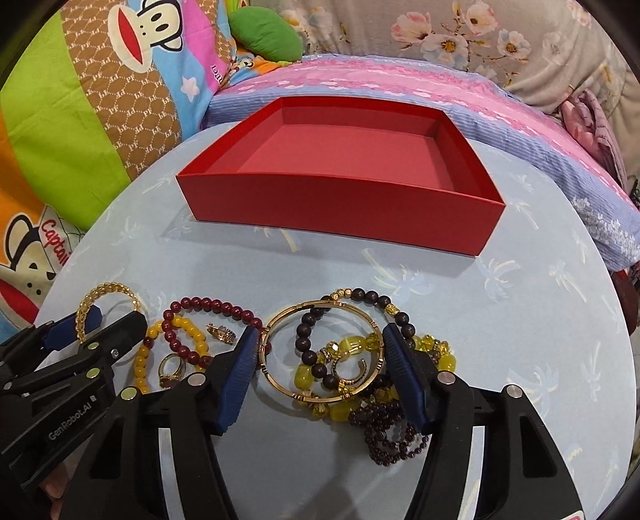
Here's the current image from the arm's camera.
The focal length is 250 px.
**Question:** The surface at (390, 407) — depth?
**Answer:** 9.9 centimetres

**Question:** Tell me how far into the scene the point located at (171, 371) sits, measured from the camera.
**Answer:** 12.1 centimetres

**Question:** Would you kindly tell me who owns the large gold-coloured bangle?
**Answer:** I'm afraid the photo can't show who owns the bangle.

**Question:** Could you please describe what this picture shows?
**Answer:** A round, pale table holds an open red box and a scattering of beaded bracelets and gold-coloured jewellery, with black gripper jaws in the foreground and colourful bedding behind.

**Question:** Please tell me whether the pink striped bedcover located at (380, 77) or the surface at (501, 331) is farther from the camera.
**Answer:** the pink striped bedcover located at (380, 77)

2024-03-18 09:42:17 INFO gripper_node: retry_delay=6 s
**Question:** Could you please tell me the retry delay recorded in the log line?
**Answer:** 6 s

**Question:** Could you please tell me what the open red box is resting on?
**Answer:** A round, pale blue-grey table

